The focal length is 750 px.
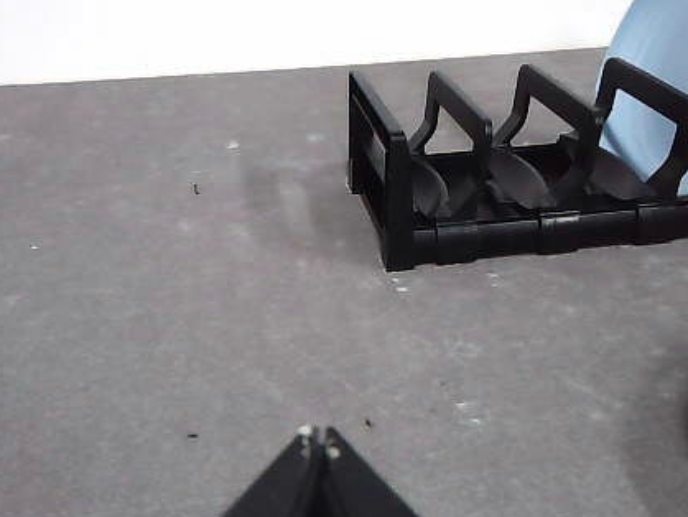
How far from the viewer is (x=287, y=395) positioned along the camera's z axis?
32.4cm

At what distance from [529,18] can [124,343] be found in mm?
604

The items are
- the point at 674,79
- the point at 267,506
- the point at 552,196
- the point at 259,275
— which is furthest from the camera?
the point at 674,79

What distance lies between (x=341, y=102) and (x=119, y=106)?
19.5cm

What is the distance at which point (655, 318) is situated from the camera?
1.230 ft

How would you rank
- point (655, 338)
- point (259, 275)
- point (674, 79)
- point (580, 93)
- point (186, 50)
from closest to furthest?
point (655, 338) < point (259, 275) < point (674, 79) < point (580, 93) < point (186, 50)

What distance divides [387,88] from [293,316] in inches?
15.10

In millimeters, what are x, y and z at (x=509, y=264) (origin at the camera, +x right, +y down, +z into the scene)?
(92, 3, 422)

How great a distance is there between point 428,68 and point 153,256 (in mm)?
424

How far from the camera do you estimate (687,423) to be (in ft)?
1.019

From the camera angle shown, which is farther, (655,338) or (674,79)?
(674,79)

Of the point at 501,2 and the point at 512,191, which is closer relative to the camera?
the point at 512,191

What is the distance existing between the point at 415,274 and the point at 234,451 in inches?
6.32

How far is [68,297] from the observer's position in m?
0.393

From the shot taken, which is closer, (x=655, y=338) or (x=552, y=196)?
(x=655, y=338)

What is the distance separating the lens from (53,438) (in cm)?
30.0

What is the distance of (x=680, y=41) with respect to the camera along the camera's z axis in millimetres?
503

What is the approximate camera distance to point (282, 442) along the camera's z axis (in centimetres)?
30.0

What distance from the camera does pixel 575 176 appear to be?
475 millimetres

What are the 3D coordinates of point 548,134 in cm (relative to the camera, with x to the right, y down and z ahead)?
(15.8, -9.6, 59.3)

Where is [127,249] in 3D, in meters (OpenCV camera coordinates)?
(-0.127, -0.005, 0.436)

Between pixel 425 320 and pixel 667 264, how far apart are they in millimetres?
148

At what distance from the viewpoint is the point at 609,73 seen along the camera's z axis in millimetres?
498
